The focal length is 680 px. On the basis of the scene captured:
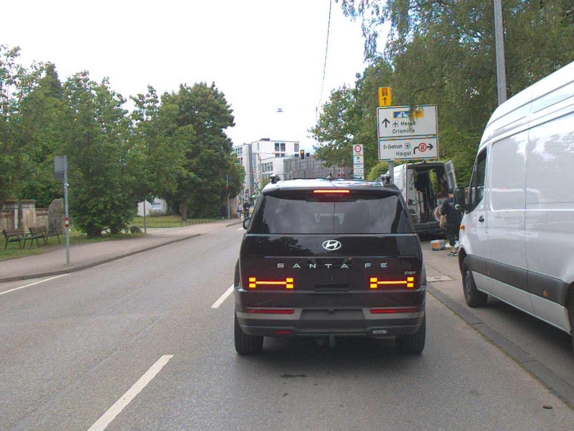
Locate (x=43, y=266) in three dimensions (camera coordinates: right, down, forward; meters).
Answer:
(-6.82, 1.35, 19.80)

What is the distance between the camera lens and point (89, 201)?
108 ft

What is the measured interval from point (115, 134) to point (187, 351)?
26965mm

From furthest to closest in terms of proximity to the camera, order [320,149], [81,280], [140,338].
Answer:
[320,149] → [81,280] → [140,338]

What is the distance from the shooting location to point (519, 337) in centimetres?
736

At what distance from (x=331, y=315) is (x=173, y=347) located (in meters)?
2.11

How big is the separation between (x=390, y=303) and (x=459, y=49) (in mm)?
15178

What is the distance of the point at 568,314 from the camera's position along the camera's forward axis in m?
5.80

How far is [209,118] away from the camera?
194 feet

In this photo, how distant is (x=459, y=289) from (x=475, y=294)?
182 centimetres

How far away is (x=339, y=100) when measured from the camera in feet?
205

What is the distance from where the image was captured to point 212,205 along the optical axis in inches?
2848

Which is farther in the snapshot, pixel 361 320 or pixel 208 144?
pixel 208 144

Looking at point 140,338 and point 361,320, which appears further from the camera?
point 140,338

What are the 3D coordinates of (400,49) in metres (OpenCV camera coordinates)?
(4.22, -5.87, 25.04)

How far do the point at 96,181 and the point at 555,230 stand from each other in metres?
29.2

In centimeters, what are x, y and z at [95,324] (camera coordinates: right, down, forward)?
(-247, 134, 905)

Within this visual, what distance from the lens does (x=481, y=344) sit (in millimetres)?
7312

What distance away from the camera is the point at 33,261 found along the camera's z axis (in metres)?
21.3

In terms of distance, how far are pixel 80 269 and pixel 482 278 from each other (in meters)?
13.2

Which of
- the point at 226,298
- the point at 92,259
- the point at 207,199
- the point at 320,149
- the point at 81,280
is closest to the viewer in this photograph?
the point at 226,298

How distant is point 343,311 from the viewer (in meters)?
6.01

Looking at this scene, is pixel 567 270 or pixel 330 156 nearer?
pixel 567 270
